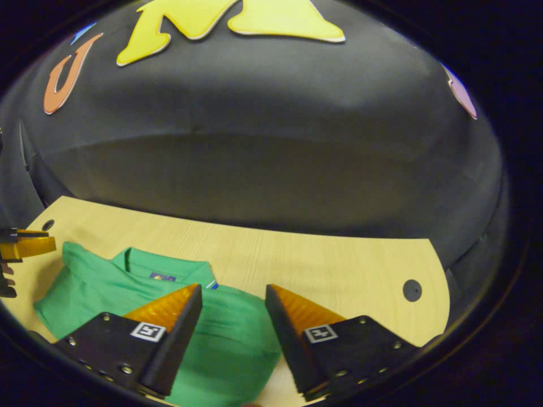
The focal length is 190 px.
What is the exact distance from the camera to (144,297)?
13.6 centimetres

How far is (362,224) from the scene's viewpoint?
309 mm

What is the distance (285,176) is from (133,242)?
10.07 inches

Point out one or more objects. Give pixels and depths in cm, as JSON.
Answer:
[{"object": "green shirt", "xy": [212, 339], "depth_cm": 11.6}, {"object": "table", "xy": [326, 265], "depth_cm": 20.9}]

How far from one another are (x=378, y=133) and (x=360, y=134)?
3.6cm

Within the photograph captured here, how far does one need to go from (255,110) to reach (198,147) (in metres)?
0.100

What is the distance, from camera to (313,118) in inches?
8.39

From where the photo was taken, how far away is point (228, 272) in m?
0.192

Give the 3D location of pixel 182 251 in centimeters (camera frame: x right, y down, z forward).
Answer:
(-11.5, 7.2, 20.9)

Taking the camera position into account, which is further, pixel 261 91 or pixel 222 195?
pixel 222 195

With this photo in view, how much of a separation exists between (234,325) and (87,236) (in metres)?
0.308

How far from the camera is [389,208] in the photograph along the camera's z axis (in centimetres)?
28.7

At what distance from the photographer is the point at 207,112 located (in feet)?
0.663

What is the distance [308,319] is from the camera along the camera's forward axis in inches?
3.46

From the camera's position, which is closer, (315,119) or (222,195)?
(315,119)

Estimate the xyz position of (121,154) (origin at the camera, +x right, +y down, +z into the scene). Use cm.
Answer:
(-24.9, -10.1, 21.6)

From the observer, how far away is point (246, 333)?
13.0cm
